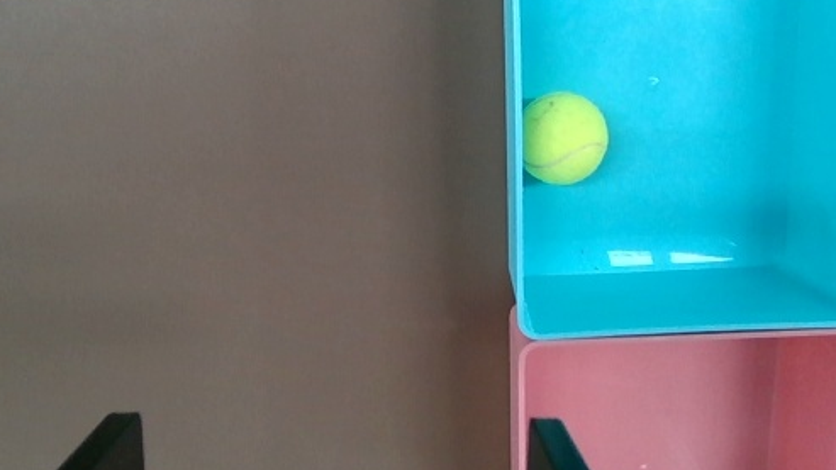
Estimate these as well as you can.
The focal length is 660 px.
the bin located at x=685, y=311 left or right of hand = right
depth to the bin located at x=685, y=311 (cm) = 45.7
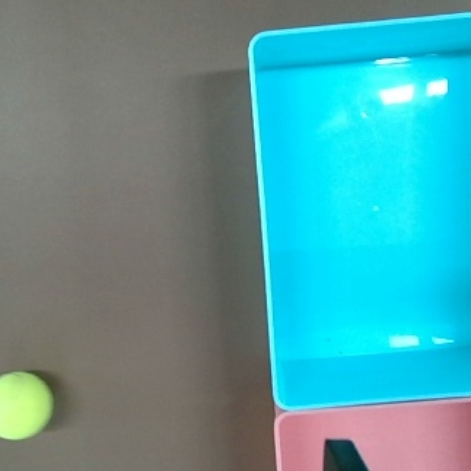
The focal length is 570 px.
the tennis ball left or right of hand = left
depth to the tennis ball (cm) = 55.9
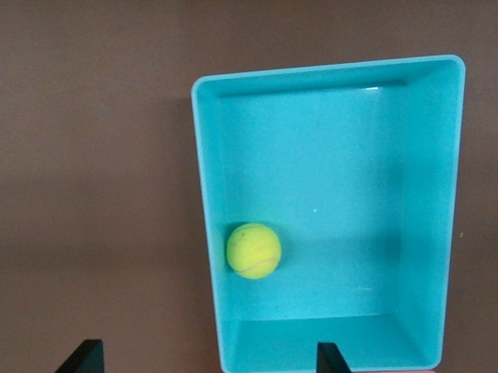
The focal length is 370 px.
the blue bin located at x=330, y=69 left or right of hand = right
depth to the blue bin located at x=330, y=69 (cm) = 31.9
